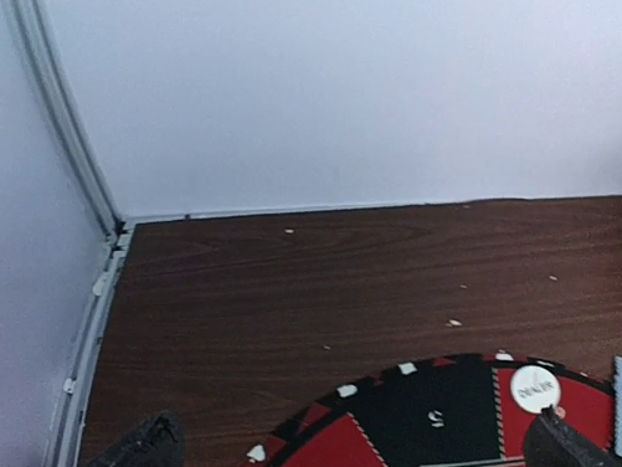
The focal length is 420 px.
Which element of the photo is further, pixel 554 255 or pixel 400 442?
pixel 554 255

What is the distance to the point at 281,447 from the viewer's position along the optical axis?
310 mm

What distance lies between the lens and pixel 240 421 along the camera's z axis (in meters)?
0.331

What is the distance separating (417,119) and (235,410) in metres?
0.355

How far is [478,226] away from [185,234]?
356 mm

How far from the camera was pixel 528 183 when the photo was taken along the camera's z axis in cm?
50.5

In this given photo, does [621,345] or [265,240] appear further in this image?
[265,240]

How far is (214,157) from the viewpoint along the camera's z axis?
479mm

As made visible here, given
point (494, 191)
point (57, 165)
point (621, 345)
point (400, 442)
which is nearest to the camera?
point (400, 442)

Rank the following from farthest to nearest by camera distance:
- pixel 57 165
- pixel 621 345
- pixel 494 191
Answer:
1. pixel 494 191
2. pixel 57 165
3. pixel 621 345

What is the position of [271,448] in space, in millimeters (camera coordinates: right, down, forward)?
(-35, 175, 310)

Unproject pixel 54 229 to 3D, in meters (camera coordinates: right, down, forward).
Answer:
(-0.290, -0.004, 0.413)

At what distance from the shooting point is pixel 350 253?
45.9 cm

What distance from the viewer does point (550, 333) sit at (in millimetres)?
364

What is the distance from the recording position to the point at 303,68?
1.336 feet

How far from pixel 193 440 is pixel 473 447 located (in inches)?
9.25

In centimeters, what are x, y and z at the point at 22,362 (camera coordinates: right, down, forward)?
(-28.5, 12.4, 33.3)

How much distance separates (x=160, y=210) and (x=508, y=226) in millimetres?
447

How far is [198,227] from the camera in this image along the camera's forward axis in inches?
19.80

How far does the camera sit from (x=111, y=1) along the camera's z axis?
13.54 inches

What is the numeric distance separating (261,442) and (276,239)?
23.4 centimetres

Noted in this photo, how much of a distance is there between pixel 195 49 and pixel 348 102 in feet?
0.564

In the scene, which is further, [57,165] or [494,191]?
[494,191]
